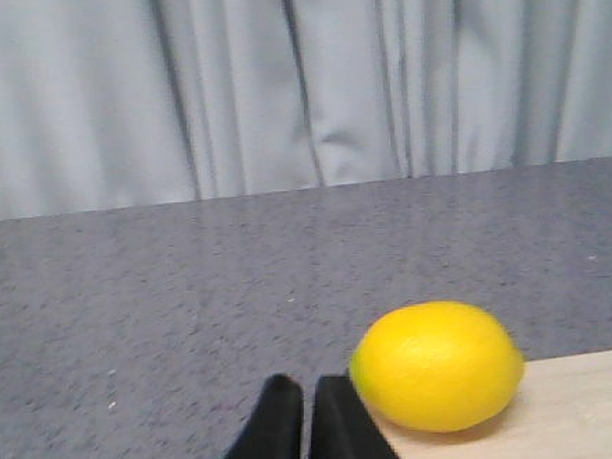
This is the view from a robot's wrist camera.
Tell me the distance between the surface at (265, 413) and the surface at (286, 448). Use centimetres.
About 0.9 cm
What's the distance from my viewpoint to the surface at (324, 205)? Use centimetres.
About 65.9 cm
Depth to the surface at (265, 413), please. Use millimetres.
About 97 mm
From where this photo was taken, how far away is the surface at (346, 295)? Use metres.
About 0.520 m
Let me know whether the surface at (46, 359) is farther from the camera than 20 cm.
Yep
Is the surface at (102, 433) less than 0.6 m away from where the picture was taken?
Yep
